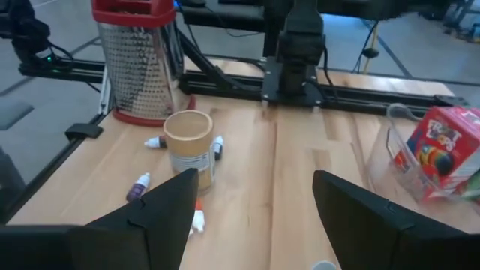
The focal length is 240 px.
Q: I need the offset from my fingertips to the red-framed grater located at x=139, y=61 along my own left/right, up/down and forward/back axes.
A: Go 6.9 in left, 1.2 in up and 12.7 in forward.
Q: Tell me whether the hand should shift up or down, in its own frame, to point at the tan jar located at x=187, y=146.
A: In gripper coordinates, pointing straight at the tan jar located at x=187, y=146 requires the gripper to move down.
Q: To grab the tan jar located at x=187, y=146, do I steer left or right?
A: Left.
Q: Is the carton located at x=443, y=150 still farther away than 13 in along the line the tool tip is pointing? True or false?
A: False
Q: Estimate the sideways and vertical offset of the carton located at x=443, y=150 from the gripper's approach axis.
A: The sideways and vertical offset from the gripper's axis to the carton located at x=443, y=150 is 9.9 in right and 2.7 in down.
